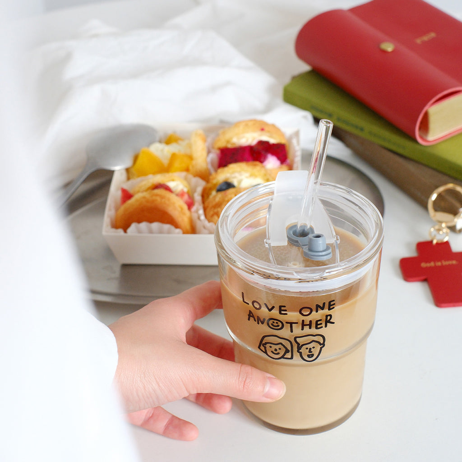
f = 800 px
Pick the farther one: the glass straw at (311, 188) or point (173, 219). Point (173, 219)
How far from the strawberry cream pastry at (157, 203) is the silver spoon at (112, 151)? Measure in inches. Around 4.1 inches
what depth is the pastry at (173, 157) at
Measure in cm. Around 61.5 centimeters
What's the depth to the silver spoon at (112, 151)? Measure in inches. Around 24.8 inches
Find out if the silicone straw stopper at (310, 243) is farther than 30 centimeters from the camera Yes
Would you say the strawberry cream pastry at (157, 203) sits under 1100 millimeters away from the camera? Yes
